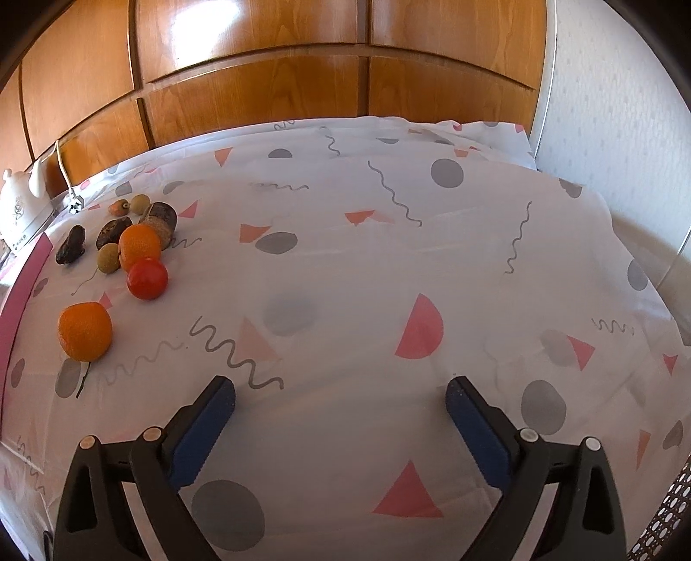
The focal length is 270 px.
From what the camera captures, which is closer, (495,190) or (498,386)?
(498,386)

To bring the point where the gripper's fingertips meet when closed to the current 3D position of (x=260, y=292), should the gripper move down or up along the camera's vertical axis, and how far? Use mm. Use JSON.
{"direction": "up", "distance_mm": 42}

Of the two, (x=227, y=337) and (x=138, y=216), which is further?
(x=138, y=216)

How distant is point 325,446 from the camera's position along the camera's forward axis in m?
0.095

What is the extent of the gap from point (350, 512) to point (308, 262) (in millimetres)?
141

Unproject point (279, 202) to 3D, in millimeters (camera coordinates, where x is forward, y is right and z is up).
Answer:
(221, -54, 88)

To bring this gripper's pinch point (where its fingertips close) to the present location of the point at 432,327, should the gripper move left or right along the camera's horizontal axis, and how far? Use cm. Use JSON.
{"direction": "right", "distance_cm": 4.8}

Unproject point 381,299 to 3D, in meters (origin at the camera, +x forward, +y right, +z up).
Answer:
(0.146, 0.023, 0.001)

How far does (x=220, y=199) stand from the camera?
0.231 m

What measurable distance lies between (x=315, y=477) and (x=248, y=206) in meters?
0.217

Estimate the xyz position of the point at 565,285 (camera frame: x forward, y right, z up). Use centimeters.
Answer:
(15.3, 17.9, 1.3)

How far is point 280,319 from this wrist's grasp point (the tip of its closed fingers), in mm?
43

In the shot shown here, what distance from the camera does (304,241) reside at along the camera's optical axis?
183 mm

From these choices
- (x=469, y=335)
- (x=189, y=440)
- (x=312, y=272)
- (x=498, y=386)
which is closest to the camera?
(x=189, y=440)

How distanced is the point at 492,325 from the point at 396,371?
0.065 metres

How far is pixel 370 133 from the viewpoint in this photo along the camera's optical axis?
0.347 metres

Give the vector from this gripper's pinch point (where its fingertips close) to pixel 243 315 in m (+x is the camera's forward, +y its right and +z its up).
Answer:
(0.011, -0.054, 0.029)

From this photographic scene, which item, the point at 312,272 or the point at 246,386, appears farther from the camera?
the point at 312,272

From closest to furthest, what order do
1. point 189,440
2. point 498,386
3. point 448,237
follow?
point 189,440 → point 498,386 → point 448,237

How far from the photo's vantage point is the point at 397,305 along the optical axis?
0.143 metres

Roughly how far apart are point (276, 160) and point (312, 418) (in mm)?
285

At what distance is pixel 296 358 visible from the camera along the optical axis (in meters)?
0.123

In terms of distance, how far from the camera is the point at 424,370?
0.117 meters

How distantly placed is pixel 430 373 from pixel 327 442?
56mm

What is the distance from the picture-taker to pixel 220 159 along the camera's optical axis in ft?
0.881

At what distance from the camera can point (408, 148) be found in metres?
0.275

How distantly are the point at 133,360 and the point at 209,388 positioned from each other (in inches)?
2.83
